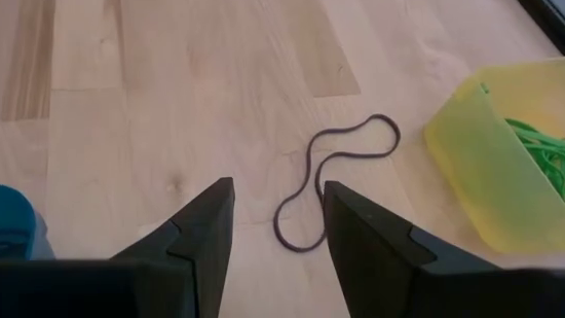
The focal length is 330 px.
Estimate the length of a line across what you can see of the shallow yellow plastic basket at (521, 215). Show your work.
True span: about 13.0 cm
Edge pixels: (500, 67), (500, 251)
Span in pixels = 251 - 67 = 184 px
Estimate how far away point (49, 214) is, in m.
0.18
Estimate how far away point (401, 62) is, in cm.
31.5
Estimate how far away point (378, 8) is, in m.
0.35
